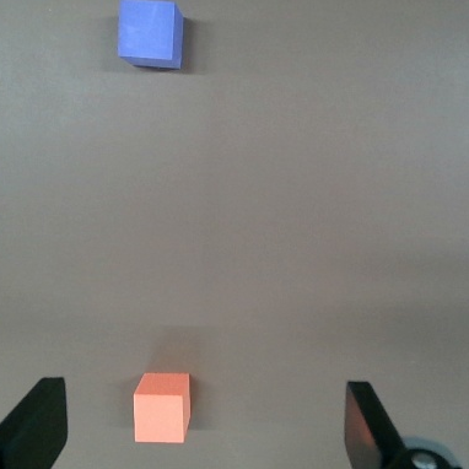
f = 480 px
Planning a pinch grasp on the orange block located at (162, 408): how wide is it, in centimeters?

Around 6.8cm.

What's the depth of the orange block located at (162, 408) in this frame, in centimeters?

Around 57.8cm.

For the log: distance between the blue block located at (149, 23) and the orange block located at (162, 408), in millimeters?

Around 446mm.

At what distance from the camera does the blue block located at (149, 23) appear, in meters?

Around 0.507m.

